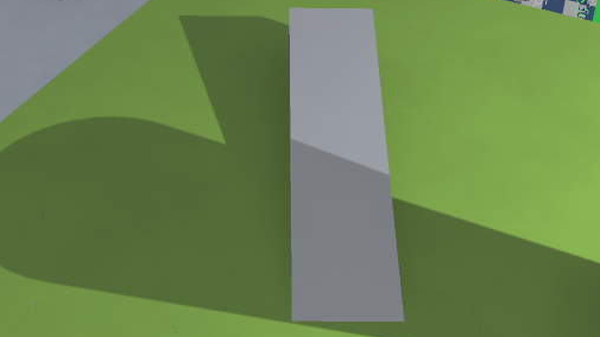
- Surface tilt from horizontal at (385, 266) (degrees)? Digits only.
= 8
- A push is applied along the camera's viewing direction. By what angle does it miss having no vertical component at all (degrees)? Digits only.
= 39
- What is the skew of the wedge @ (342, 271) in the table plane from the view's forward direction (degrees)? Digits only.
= 2
